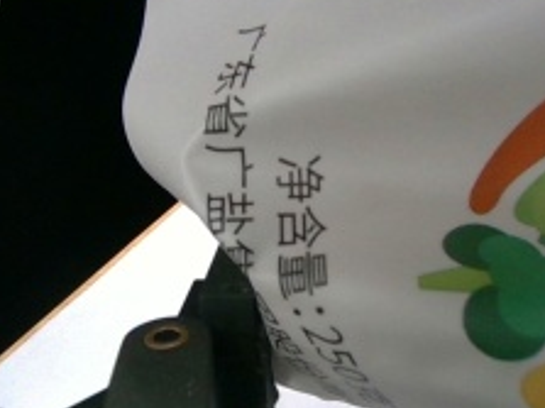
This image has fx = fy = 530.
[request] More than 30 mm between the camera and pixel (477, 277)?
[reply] yep
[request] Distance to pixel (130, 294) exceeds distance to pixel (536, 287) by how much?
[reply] 353 mm
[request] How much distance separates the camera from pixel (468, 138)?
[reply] 63 mm
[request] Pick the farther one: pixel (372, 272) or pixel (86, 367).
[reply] pixel (86, 367)
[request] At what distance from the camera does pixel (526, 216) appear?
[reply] 59 mm
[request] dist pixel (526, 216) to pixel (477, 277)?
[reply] 9 mm
